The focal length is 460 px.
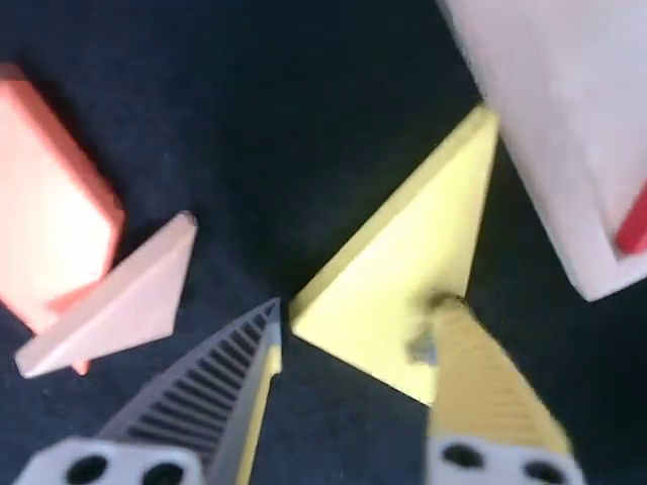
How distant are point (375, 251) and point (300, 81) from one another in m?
0.045

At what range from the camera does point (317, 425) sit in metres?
0.153

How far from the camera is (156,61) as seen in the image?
3.50 inches

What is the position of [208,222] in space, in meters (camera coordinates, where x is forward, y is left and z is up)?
(0.109, 0.025, 0.003)

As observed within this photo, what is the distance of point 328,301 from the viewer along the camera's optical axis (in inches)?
4.79

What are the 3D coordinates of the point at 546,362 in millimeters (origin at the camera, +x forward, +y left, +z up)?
(151, -76, -41)

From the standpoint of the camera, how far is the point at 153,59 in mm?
89

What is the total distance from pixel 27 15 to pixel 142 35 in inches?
0.79

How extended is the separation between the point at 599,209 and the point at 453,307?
0.145ft

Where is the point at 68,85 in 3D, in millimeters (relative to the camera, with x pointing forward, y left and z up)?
(90, 47, 29)

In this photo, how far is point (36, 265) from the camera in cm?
10.5

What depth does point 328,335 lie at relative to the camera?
129 mm

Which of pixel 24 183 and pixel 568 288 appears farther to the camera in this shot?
pixel 568 288

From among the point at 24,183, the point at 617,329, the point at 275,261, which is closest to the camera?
the point at 24,183

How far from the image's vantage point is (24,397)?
133 millimetres

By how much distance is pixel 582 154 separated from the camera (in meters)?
0.109

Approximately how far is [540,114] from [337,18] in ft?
0.164

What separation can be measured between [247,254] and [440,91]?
0.059m

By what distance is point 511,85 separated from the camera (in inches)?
3.85

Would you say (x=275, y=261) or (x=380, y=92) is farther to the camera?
(x=275, y=261)

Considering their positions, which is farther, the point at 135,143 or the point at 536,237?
the point at 536,237

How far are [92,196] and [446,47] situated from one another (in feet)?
0.262

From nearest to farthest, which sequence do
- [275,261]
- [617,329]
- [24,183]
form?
1. [24,183]
2. [275,261]
3. [617,329]
